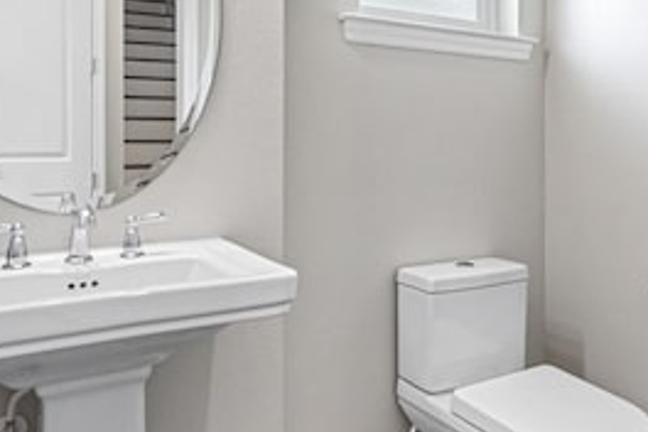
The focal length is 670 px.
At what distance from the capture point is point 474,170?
7.07ft

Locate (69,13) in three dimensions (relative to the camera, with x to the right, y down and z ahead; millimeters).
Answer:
(-563, -468, 1559)

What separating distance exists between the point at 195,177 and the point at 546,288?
51.7 inches

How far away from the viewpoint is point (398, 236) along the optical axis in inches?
80.7

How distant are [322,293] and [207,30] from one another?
79 centimetres

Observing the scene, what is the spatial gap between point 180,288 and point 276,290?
19 cm

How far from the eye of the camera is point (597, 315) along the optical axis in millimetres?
2107

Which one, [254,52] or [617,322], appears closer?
[254,52]

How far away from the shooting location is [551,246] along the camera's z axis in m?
2.29

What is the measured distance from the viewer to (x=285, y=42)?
1820mm

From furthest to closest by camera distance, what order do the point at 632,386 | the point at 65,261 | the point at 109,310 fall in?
the point at 632,386 → the point at 65,261 → the point at 109,310

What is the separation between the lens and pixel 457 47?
2.05 meters

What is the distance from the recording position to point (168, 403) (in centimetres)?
170

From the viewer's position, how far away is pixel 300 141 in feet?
6.16

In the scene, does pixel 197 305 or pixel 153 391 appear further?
pixel 153 391

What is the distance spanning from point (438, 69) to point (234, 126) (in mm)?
718

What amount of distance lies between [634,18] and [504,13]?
0.48 meters

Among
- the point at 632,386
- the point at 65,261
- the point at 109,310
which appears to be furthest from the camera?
the point at 632,386

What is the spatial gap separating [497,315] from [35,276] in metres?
1.24

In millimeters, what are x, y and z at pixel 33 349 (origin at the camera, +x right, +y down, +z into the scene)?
(-460, 205, 1202)

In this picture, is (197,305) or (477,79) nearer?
(197,305)

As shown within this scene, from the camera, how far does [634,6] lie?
1.87 m

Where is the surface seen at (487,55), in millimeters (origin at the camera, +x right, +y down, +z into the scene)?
(545, -537, 2113)
